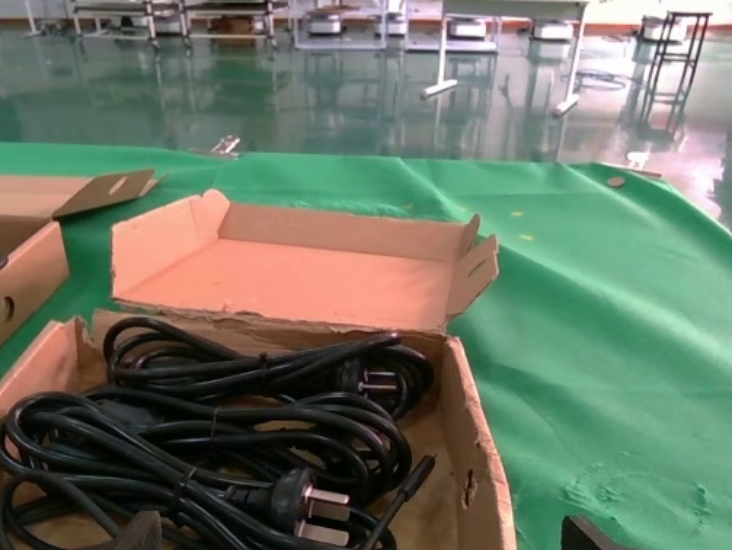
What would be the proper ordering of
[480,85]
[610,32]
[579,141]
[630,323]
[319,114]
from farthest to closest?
[610,32], [480,85], [319,114], [579,141], [630,323]

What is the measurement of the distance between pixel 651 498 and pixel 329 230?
33.4cm

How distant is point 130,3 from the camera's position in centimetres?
503.5

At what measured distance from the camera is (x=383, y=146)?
289.7cm

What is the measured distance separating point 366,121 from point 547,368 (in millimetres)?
2968

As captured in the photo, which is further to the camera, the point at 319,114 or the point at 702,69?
the point at 702,69

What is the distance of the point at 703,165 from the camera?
105.88 inches

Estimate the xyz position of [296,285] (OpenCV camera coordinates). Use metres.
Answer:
(-0.055, 0.009, 0.449)

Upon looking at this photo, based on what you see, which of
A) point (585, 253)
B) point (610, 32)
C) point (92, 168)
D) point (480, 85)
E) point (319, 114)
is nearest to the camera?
point (585, 253)

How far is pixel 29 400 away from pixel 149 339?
0.085 meters

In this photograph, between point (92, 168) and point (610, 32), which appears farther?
point (610, 32)

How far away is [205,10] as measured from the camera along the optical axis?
4.926 meters

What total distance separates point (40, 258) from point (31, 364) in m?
0.154

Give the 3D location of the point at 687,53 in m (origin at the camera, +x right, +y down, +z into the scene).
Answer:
(2.359, -1.629, 4.302)

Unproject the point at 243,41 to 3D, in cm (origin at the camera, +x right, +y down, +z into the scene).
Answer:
(-109.0, -207.6, 508.4)

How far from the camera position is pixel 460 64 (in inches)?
165.69

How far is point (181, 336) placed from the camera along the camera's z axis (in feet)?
1.130

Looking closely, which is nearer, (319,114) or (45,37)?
(319,114)

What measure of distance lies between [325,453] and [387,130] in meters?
2.932

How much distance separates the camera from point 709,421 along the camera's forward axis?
345mm

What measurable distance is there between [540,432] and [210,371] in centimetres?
19.7

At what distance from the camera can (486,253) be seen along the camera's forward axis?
0.420 metres

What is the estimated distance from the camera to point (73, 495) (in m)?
0.252
